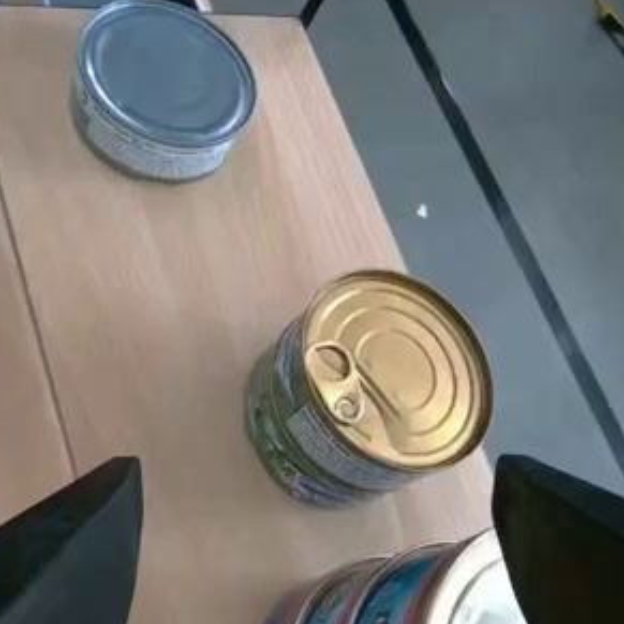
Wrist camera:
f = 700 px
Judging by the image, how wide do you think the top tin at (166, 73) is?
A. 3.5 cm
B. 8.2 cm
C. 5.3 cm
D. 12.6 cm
B
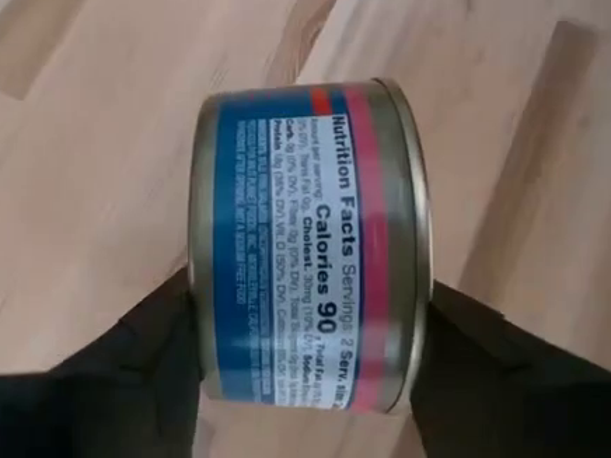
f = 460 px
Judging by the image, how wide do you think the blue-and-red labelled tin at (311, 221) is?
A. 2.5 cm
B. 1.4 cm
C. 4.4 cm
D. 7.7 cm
C
